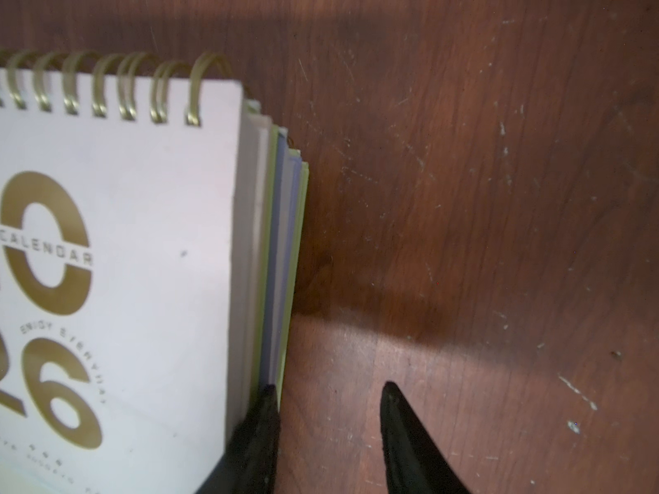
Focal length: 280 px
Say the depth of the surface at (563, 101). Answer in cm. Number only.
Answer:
10.4
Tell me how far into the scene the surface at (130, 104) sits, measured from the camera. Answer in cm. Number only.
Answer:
6.8
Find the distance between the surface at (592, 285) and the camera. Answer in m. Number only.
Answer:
0.109
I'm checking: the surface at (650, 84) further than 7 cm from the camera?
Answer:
yep
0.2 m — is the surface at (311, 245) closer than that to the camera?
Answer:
yep
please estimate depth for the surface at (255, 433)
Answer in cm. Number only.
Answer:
7.5
